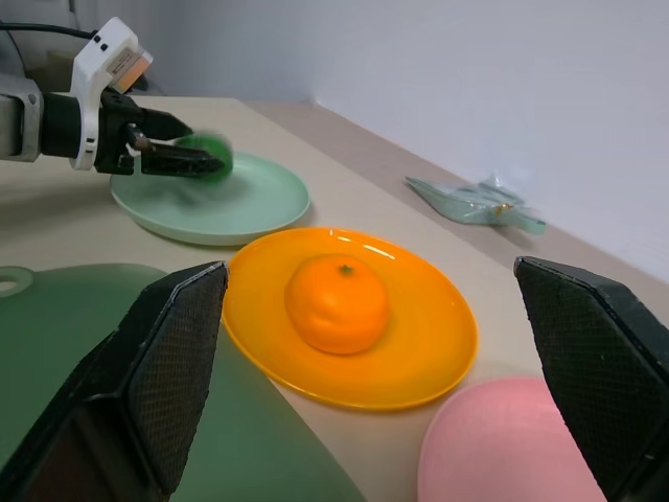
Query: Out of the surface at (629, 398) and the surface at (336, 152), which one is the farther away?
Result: surface at (336, 152)
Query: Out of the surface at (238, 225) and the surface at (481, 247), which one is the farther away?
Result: surface at (481, 247)
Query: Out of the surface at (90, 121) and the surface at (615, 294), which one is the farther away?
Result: surface at (90, 121)
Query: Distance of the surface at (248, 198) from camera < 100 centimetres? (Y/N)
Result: Y
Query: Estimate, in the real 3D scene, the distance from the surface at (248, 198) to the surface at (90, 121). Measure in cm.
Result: 18
